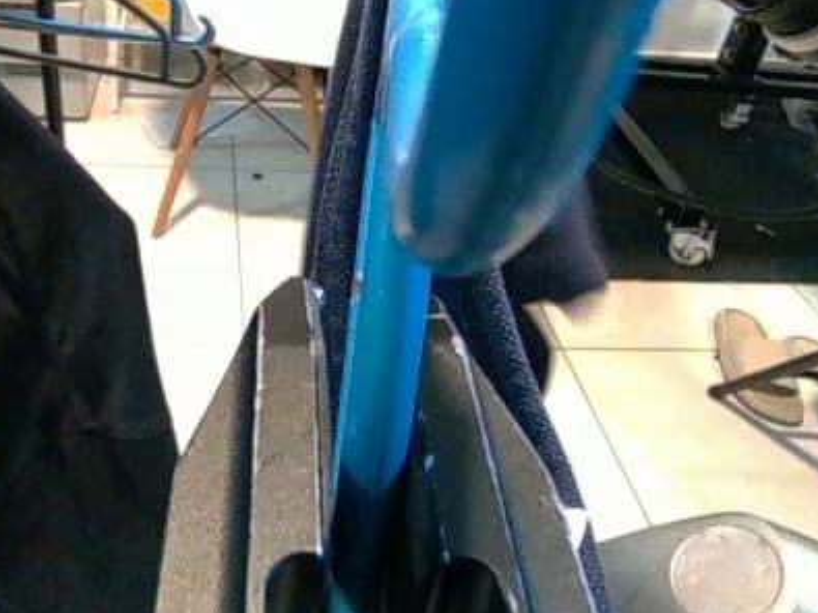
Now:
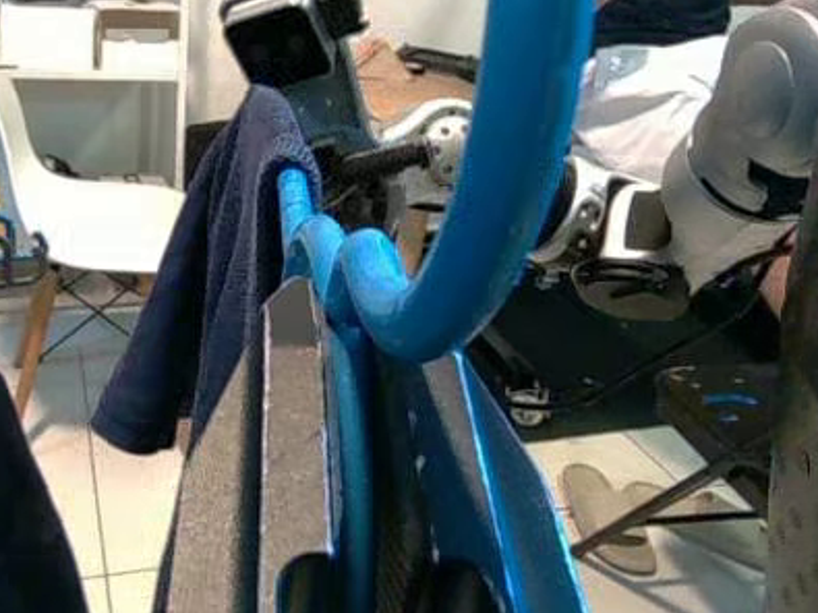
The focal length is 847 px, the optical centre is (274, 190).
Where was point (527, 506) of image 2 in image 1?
on the gripper
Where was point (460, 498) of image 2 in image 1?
on the gripper
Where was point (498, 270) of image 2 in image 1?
on the gripper
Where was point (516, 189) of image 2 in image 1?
on the gripper
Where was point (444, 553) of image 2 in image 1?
on the gripper
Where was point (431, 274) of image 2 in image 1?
on the gripper
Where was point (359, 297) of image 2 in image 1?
on the gripper
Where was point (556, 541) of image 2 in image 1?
on the gripper
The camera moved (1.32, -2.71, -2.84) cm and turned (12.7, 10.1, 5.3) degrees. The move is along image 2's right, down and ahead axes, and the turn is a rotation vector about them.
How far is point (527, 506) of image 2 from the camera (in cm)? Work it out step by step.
In image 1: it moves with the camera, so can't triangulate
Depth ≈ 6.8 cm
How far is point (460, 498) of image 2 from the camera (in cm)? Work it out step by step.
In image 1: it moves with the camera, so can't triangulate
Depth ≈ 6.6 cm
